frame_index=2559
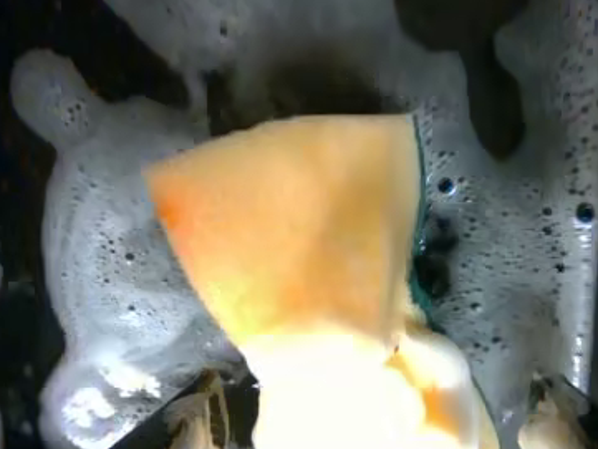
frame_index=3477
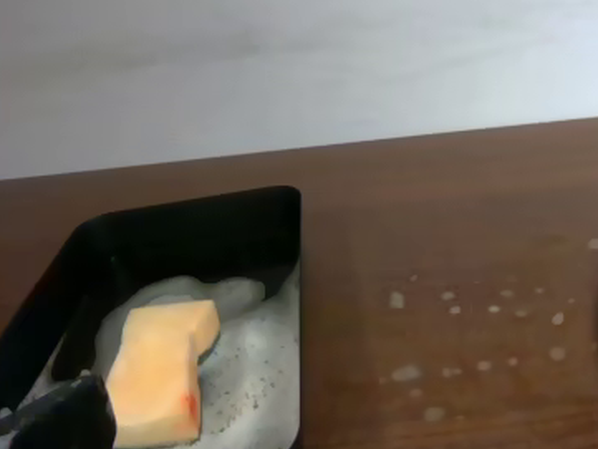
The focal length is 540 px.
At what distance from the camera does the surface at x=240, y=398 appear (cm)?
31.5 centimeters
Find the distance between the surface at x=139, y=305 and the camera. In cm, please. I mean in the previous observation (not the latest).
15.2 centimeters
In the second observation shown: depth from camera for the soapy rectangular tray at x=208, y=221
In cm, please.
46.4 centimeters
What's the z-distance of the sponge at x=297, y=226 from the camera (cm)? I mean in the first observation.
9.3 centimeters
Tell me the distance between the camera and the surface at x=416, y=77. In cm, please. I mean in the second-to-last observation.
12.2 centimeters
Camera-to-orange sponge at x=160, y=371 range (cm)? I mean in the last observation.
30.9 centimeters
